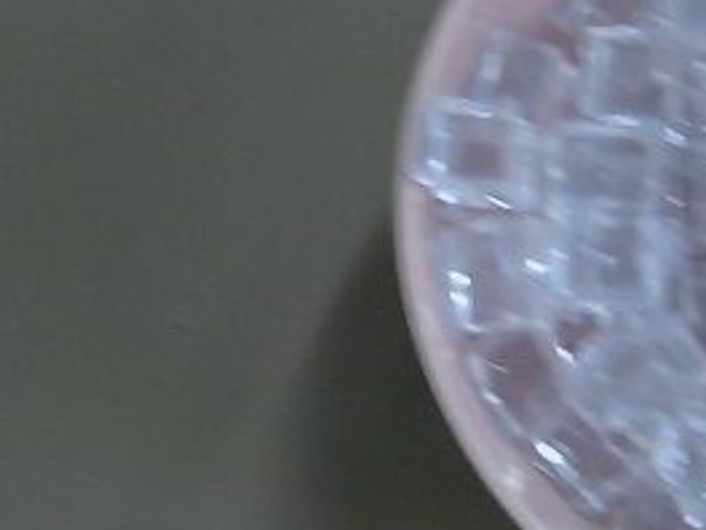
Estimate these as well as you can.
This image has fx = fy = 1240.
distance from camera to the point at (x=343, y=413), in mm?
369 millimeters.

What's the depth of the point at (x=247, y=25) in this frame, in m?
0.397 meters.

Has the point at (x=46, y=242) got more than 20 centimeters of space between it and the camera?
Yes.

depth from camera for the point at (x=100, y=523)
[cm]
37.2 centimeters.

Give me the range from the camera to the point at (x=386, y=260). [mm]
376 millimeters.

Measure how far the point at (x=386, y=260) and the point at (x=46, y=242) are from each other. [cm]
10.9 centimeters.

